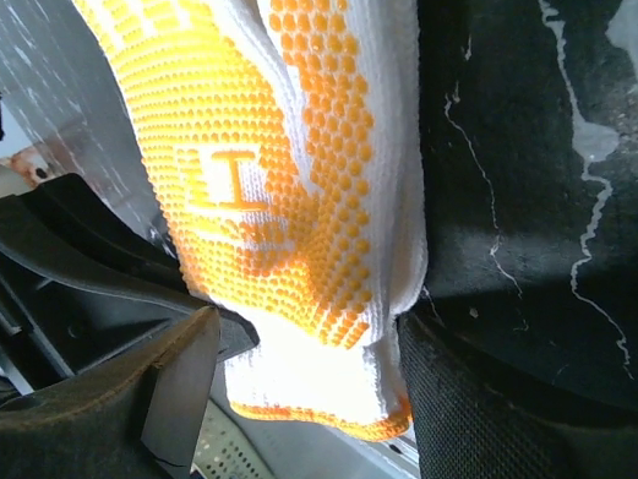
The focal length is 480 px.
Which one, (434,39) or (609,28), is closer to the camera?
(609,28)

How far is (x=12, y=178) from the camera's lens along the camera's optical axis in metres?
0.226

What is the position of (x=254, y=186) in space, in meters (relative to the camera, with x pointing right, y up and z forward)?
(-0.018, 0.014, 0.132)

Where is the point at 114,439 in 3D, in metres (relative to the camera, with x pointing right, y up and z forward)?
(-0.032, -0.031, 0.073)

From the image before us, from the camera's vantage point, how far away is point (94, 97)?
0.900 ft

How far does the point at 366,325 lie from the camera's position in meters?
0.126

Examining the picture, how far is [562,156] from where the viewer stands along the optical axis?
0.080 metres

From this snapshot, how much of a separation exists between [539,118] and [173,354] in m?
0.084

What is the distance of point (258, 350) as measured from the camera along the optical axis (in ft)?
0.566

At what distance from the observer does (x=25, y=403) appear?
0.246ft

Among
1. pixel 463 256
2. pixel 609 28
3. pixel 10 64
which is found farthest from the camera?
pixel 10 64

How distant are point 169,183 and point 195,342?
0.058 meters

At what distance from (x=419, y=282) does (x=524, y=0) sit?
68 millimetres

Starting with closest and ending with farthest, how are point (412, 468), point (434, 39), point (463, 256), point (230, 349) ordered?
point (434, 39) < point (463, 256) < point (230, 349) < point (412, 468)

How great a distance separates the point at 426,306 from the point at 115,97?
19.5 cm

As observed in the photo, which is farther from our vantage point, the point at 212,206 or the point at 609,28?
the point at 212,206

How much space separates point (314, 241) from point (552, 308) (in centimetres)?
5.8

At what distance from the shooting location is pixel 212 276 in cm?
16.1

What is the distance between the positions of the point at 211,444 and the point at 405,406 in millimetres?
672

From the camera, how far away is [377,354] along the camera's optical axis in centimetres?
14.0

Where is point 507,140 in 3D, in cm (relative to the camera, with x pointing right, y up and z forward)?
(3.4, 1.8, 8.6)

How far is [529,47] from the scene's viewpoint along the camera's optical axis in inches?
2.91

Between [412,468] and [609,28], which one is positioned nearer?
[609,28]
